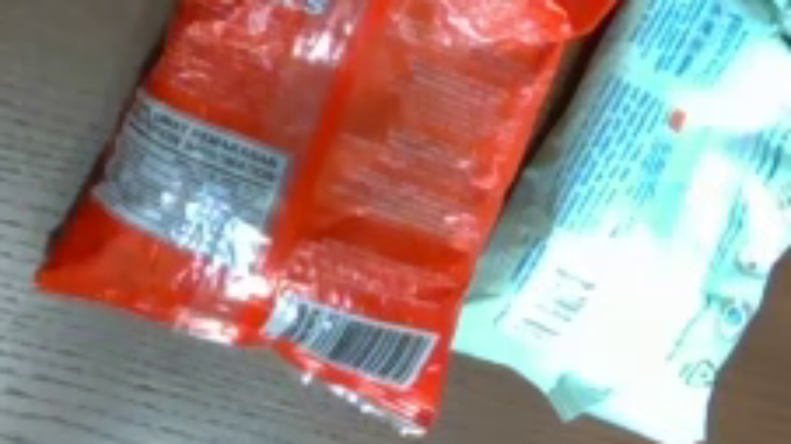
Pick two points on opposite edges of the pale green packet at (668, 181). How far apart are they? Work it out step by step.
Physical span ≈ 6.8 cm
Opposite edges: (567, 116), (782, 254)
Span in the image = √((782 - 567)² + (254 - 116)²) = 255 px
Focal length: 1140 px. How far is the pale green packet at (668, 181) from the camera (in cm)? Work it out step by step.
Distance from the camera = focal length · physical span / span in the image = 1140 · 6.8 / 255 = 30.4 cm
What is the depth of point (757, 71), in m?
0.282
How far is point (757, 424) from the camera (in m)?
0.334
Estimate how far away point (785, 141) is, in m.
0.287
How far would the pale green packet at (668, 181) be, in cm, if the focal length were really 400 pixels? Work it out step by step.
Distance from the camera = focal length · physical span / span in the image = 400 · 6.8 / 255 = 10.7 cm
